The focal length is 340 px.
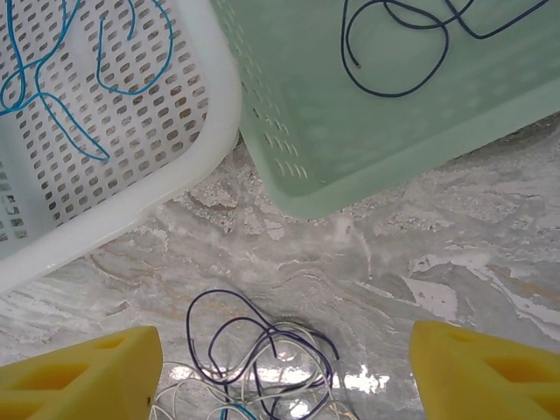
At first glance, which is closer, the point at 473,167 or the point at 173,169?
the point at 173,169

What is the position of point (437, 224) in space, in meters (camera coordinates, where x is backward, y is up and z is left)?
(-0.209, -0.009, -0.096)

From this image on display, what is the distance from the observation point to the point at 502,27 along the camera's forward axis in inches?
7.60

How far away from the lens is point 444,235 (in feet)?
0.681

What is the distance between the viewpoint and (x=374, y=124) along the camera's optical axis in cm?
21.5

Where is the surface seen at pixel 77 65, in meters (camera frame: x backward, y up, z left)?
(-0.272, 0.117, 0.164)

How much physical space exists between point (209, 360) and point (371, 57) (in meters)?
0.238

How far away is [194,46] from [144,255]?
0.180 meters

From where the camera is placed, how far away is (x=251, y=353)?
0.243 meters

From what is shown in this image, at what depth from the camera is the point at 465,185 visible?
0.669 ft

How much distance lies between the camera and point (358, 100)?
0.217 metres

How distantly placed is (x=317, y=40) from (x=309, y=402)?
24.3cm

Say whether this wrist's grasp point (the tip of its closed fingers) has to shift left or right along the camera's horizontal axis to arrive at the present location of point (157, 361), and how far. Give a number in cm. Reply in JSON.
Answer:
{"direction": "left", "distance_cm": 3.5}

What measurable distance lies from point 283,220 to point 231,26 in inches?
5.22

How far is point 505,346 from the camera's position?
7.4 centimetres

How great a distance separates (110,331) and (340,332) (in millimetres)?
186

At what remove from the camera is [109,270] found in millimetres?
275

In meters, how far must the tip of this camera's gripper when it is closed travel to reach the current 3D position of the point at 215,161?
0.072

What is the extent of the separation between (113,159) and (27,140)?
0.090 metres

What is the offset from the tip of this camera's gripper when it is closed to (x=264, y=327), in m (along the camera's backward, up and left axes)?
(-0.146, -0.047, 0.013)

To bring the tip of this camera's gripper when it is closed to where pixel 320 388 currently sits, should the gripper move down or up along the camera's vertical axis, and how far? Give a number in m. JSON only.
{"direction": "down", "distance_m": 0.085}

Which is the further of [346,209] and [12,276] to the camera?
[346,209]

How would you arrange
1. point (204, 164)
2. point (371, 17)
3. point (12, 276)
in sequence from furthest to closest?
1. point (371, 17)
2. point (12, 276)
3. point (204, 164)

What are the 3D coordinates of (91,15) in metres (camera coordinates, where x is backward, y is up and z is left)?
(-0.267, 0.154, 0.150)

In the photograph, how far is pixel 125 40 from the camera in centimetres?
25.9

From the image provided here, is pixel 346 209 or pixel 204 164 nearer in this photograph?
pixel 204 164

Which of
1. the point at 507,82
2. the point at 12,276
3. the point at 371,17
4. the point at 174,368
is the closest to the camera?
the point at 12,276
